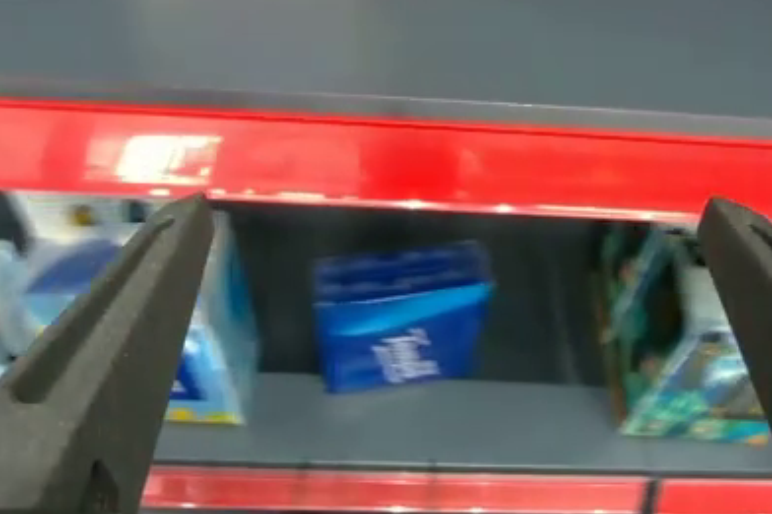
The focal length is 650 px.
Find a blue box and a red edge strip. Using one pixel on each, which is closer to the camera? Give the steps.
Blue box: pixel (398, 300), depth ≈ 53.9 cm
Red edge strip: pixel (696, 501), depth ≈ 62.2 cm
Depths: 53.9 < 62.2
Closer: blue box
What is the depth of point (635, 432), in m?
0.62
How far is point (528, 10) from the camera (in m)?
0.33
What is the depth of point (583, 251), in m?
0.76
